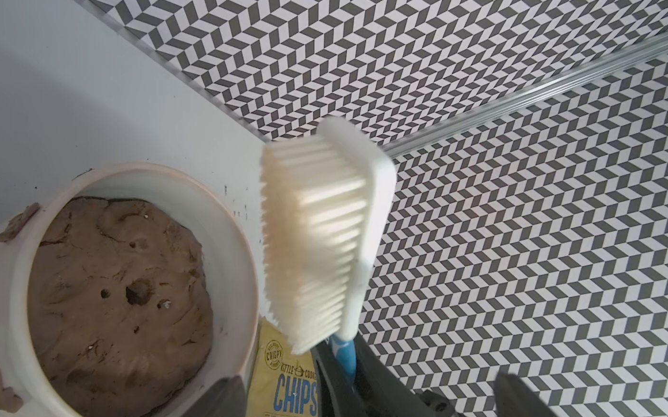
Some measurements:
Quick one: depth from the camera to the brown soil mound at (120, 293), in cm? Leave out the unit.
29
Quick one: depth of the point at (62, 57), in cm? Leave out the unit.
43
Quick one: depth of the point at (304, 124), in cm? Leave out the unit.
78
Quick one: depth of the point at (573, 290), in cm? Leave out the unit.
66
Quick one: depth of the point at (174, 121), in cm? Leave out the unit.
58
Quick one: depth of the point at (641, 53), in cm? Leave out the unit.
65
